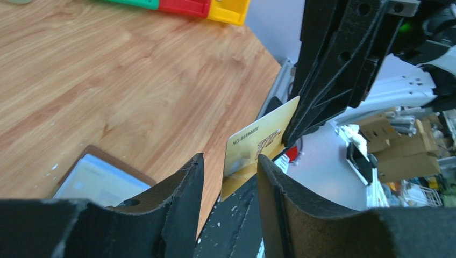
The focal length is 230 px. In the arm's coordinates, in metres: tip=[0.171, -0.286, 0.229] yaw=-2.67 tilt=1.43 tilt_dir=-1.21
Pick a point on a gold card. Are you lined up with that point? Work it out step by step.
Gold card: at (257, 140)
Spot straight below the gripper: (229, 158)
Gap right in the picture ≈ 0.014 m
Gap up in the picture ≈ 0.013 m
Picture right, in the arm's axes = (cos(yaw), sin(yaw)) = (cos(-2.67), sin(-2.67)) = (-0.891, -0.454)
Picture up, in the arm's axes = (-sin(yaw), cos(yaw)) = (0.454, -0.891)
Move = gap right × picture right + gap up × picture up = 0.014 × (-0.891, -0.454) + 0.013 × (0.454, -0.891) = (-0.007, -0.018) m
New position = tip + move = (0.171, -0.286) + (-0.007, -0.018) = (0.164, -0.304) m
Distance to move = √((-0.007)² + (-0.018)²) = 0.019 m
Lined up (within 0.02 m)? 0.019 < 0.02, so yes
